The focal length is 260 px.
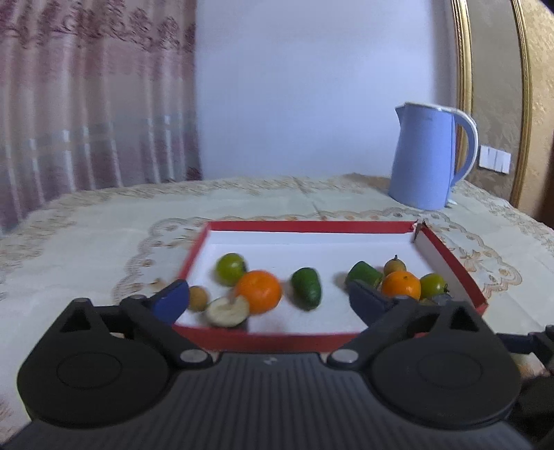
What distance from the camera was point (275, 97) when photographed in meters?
1.088

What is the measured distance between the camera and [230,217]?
0.443 meters

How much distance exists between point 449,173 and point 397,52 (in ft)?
2.334

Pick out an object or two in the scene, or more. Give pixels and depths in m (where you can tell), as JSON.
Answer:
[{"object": "green fruit", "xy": [364, 273]}, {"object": "small brown fruit", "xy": [199, 298], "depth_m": 0.227}, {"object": "red tray", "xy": [312, 227], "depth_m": 0.352}]

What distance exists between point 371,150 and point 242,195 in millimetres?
785

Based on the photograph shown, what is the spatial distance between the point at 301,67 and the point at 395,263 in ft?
3.343

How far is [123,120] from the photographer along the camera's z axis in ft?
2.732

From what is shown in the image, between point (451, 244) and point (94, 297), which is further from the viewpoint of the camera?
point (451, 244)

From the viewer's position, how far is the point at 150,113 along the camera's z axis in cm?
101.6

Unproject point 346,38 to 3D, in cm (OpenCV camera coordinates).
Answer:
(32.7, -77.6, 87.4)

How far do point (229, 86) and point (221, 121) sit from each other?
183mm

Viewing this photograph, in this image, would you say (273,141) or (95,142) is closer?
(95,142)

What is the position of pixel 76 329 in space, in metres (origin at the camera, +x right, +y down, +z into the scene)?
(-0.074, 0.042, 0.071)

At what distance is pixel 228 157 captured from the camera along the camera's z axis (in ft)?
4.182

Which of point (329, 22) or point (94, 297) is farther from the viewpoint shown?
point (329, 22)

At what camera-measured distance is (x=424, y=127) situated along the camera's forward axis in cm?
44.6

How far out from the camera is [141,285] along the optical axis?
27.1cm

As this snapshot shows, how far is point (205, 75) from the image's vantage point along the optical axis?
1123 mm
